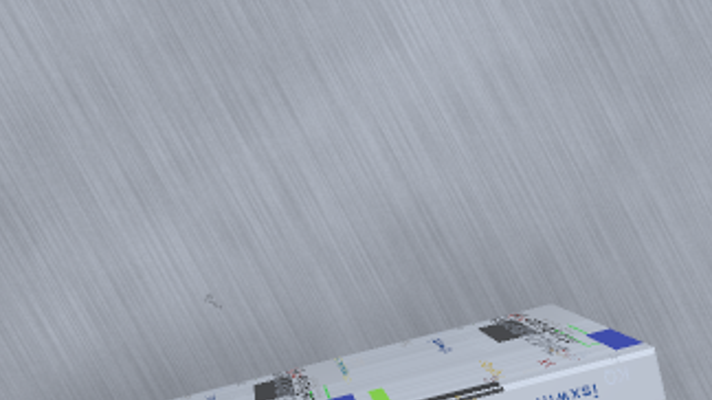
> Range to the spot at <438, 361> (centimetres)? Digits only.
14.7
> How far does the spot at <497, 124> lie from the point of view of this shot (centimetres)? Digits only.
16.8
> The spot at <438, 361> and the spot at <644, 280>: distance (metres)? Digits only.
0.060
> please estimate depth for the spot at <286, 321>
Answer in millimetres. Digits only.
162
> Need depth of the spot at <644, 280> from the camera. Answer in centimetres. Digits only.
17.6
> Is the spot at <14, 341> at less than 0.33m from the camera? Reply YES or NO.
YES
